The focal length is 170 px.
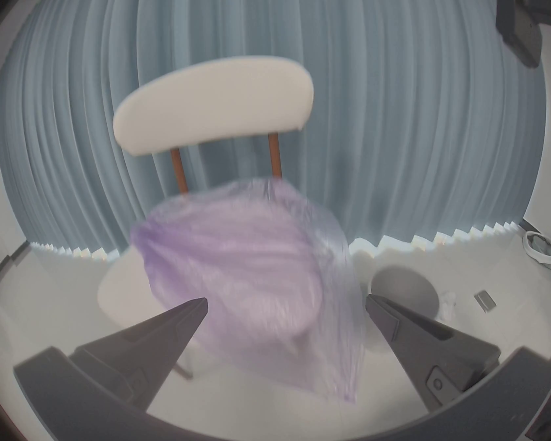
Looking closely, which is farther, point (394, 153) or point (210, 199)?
point (394, 153)

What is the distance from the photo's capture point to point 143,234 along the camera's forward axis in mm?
247

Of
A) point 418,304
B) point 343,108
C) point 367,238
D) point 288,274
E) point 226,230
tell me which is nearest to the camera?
point 288,274

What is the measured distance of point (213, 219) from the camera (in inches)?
11.90

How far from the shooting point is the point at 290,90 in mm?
287

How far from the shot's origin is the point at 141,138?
343mm

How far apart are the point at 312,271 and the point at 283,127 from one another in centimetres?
30.0

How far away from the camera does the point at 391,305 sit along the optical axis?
0.072m

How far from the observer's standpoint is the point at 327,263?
0.247 metres

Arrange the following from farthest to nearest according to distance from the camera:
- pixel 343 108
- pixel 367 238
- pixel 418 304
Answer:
pixel 367 238
pixel 343 108
pixel 418 304

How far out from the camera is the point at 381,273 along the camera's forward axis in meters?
0.450

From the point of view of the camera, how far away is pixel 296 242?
26.9 cm

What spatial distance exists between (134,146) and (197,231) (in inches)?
12.68

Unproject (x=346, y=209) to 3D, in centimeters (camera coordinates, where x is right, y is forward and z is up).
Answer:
(29.0, 66.6, 4.5)

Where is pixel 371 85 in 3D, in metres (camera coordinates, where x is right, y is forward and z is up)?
(0.342, 0.455, 0.490)

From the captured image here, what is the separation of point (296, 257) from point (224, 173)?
1.575 ft

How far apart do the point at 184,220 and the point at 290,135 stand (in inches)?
18.07

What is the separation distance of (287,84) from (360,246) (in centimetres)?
83.0

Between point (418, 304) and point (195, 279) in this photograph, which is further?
point (418, 304)

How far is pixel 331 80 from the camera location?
1.593 ft

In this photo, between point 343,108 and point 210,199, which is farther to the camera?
point 343,108

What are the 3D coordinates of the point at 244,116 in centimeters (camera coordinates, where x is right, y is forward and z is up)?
(-7.0, 33.8, 23.0)

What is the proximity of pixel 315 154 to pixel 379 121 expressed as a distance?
0.318 m
